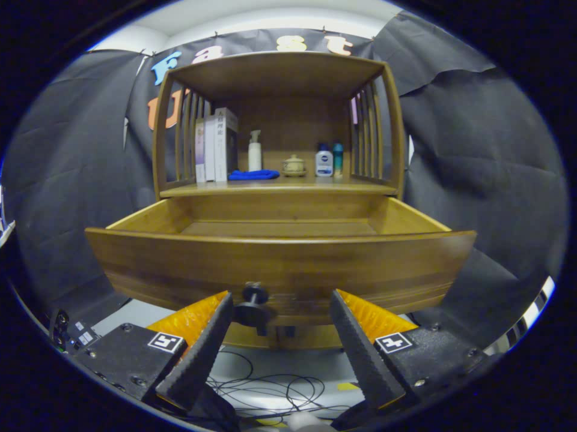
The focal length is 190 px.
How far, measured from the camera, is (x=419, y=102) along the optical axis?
60.6cm

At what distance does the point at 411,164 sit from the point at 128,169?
1.673 meters

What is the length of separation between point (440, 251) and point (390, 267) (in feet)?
0.207

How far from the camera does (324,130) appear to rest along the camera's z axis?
0.641 meters

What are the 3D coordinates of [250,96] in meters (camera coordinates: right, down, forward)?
(-0.140, -0.513, 0.578)

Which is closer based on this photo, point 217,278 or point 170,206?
point 217,278

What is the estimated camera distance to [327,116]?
24.55 inches

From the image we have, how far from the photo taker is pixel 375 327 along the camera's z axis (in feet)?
0.267

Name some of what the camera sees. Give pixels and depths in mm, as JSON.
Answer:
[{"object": "cabinet", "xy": [280, 78], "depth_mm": 432}]

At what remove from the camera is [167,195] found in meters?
0.367

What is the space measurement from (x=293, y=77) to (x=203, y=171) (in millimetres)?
438

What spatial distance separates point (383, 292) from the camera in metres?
0.161

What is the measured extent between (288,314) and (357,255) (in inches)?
3.89

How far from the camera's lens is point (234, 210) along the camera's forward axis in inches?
18.22

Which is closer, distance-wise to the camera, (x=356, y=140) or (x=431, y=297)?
(x=431, y=297)

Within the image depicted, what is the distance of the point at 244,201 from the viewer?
17.84 inches

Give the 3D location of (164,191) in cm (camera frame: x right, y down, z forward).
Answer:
(-28.7, -6.8, 38.1)
